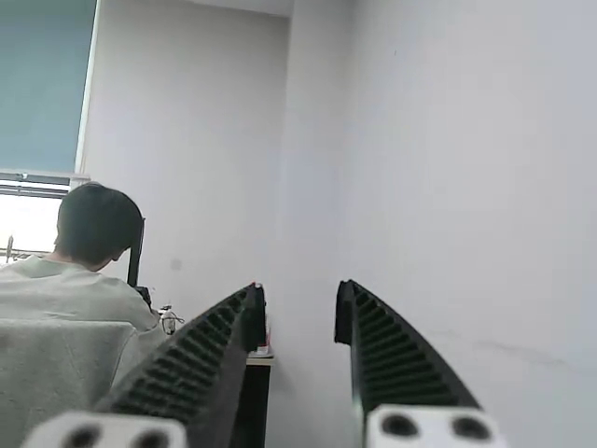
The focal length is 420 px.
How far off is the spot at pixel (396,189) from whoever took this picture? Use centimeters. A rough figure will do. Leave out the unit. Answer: 134
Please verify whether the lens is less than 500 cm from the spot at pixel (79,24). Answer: yes
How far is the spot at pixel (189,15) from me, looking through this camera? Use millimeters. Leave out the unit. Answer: 2345
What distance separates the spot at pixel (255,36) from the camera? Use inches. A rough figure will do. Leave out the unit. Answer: 93
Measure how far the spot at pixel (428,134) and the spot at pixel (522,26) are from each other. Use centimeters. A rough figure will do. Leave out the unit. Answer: 37
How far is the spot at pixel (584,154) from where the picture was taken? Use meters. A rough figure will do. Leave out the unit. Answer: 0.70
